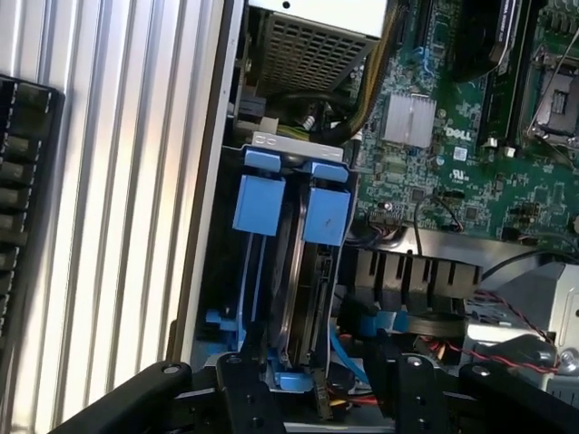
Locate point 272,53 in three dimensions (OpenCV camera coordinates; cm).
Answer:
(-0.9, -9.1, 20.0)

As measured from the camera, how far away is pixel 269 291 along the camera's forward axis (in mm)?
210

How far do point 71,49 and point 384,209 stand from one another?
0.302m

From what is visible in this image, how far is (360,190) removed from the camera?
0.322 meters

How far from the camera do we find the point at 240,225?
0.553ft

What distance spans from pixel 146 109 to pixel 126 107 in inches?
0.65

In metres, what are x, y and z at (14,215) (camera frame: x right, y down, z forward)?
(-0.209, -0.001, 0.268)

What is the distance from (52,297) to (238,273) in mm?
209

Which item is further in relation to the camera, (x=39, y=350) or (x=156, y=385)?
(x=39, y=350)

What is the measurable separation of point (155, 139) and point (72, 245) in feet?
0.384

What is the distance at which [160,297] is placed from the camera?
0.325m

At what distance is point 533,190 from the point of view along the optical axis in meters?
0.352

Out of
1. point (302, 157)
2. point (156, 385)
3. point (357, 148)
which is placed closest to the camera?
point (156, 385)

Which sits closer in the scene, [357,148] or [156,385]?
[156,385]

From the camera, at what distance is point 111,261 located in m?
0.315

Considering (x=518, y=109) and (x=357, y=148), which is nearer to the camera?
(x=357, y=148)

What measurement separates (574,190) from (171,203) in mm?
399

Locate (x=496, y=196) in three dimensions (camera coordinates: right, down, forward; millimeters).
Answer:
(202, -20, 345)

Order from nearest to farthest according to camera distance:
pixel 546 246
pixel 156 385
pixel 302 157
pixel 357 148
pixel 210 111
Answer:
pixel 156 385 → pixel 210 111 → pixel 302 157 → pixel 357 148 → pixel 546 246

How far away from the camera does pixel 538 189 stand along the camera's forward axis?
1.158 ft

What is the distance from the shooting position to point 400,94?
312 millimetres

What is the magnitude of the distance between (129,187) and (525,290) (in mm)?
349

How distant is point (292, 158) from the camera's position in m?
0.177
